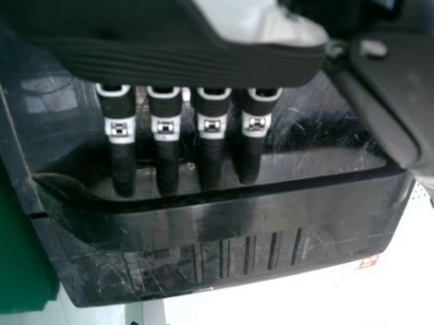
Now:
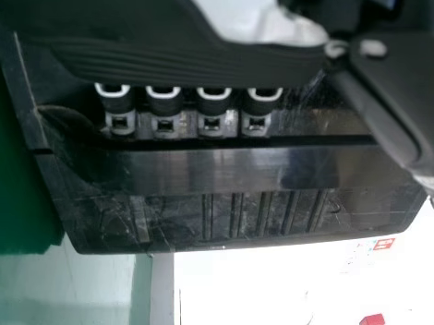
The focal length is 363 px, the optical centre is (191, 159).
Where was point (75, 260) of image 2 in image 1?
[73, 313]
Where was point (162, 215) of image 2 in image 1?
[155, 265]
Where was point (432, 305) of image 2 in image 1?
[424, 313]
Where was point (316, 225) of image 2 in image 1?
[300, 257]
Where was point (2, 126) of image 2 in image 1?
out of view
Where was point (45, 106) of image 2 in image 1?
[39, 174]
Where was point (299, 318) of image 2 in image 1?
out of view
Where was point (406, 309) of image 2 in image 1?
[399, 322]
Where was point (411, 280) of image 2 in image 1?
[400, 292]
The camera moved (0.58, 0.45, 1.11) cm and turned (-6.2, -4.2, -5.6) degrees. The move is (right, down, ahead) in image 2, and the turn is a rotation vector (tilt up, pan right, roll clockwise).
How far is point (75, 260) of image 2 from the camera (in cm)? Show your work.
Match in image 1: (73, 313)
Lens distortion: too large to triangulate
Depth ≈ 25.4 cm
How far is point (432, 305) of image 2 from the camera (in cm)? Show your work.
Match in image 1: (424, 313)
Lens distortion: too large to triangulate
Depth ≈ 104.9 cm
